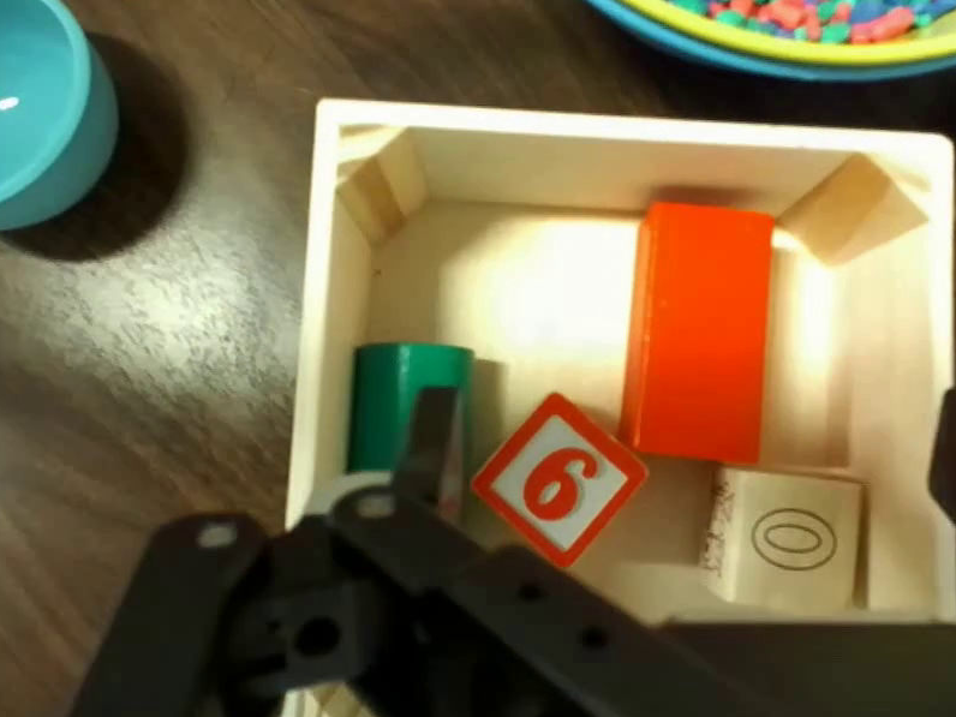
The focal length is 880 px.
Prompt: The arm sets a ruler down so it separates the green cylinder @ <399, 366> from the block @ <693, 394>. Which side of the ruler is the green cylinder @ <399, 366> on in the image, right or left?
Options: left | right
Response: left

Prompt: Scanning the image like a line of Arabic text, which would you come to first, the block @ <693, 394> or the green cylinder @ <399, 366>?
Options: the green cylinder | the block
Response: the block

